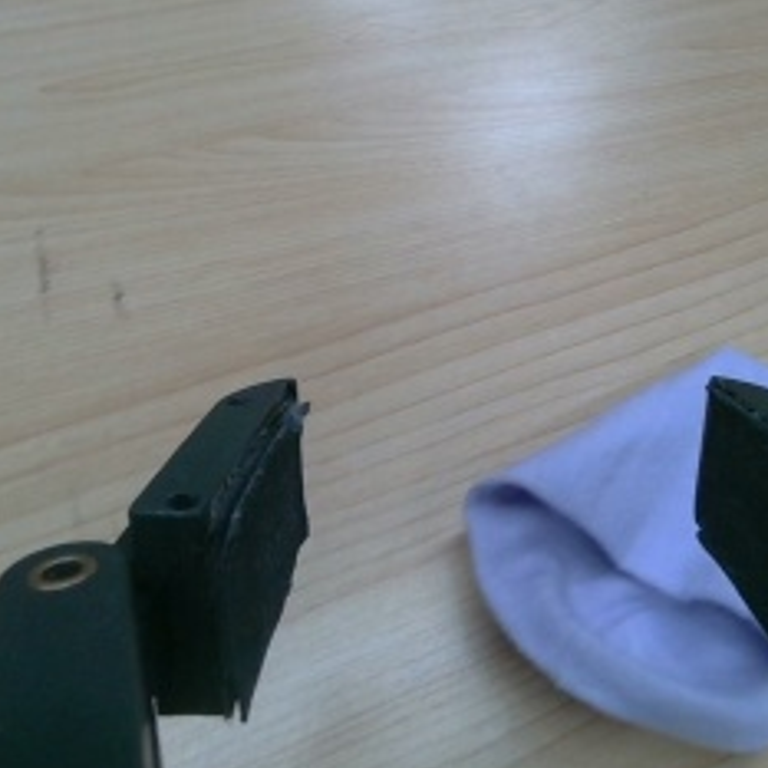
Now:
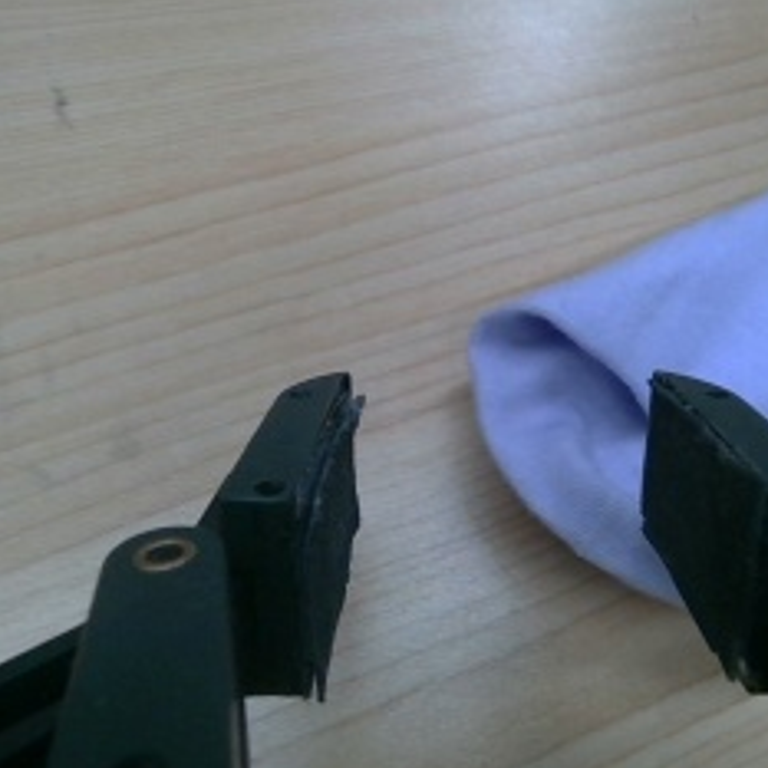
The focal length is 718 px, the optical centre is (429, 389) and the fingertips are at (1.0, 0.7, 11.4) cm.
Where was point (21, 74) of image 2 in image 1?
[85, 271]
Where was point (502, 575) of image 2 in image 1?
[498, 699]
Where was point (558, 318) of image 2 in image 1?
[535, 486]
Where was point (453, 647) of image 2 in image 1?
[459, 765]
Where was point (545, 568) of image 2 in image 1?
[531, 694]
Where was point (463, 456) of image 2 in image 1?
[462, 597]
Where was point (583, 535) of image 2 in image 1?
[561, 668]
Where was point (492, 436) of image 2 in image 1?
[485, 580]
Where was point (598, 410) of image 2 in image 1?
[573, 555]
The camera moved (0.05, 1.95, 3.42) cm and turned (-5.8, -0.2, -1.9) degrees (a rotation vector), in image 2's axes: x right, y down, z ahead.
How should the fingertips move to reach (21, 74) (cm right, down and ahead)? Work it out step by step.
Same point in image 1: (85, 271)
Lens distortion: small
Corrected for the turn = (85, 271) rotated by (5.8, 0.2, 1.9) degrees = (86, 183)
Shift in y = 183 − 74 = 109 px
Pixels from centre = 183 − 389 = -206 px
Depth = (focal length × move down − pixels from centre × move ahead) / shift = (718 × 1.95 − (-206) × 3.42) / 109 = (1400.1 − (-704.52)) / 109 = 2104.62 / 109 = 19.3 cm
Right of the camera ≈ -11.1 cm
Down from the camera ≈ -8.6 cm
Offset = (right, down, depth) − fingertips = (-11.1, -8.6, 19.3) − (1.0, 0.7, 11.4) = (-12.1, -9.3, 7.9) cm
Between the fingers? no
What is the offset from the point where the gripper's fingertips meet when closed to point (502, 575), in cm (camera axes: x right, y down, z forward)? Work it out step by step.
Same point in image 1: (498, 699)
Lens distortion: small
Corrected for the turn = (498, 699) rotated by (5.8, 0.2, 1.9) degrees = (489, 618)
Shift in y = 618 − 575 = 43 px
Pixels from centre = 618 − 389 = 229 px
Depth = (focal length × move down − pixels from centre × move ahead) / shift = (718 × 1.95 − 229 × 3.42) / 43 = (1400.1 − 783.18) / 43 = 616.92 / 43 = 14.3 cm
Right of the camera = (x − centre x) × depth / focal length = (502 − 429) × 14.3 / 718 = 1.5 cm
Down from the camera = (y − centre y) × depth / focal length = (575 − 389) × 14.3 / 718 = 3.7 cm
Offset = (right, down, depth) − fingertips = (1.5, 3.7, 14.3) − (1.0, 0.7, 11.4) = (0.5, 3.0, 2.9) cm
Between the fingers? no
